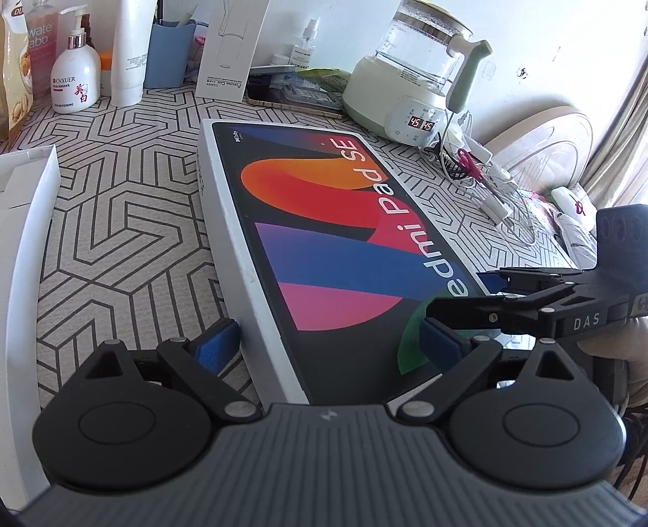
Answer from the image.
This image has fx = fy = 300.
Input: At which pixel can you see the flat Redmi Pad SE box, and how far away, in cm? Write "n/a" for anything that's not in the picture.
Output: <324, 227>, 19.0 centimeters
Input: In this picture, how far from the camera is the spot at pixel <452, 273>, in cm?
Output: 20.1
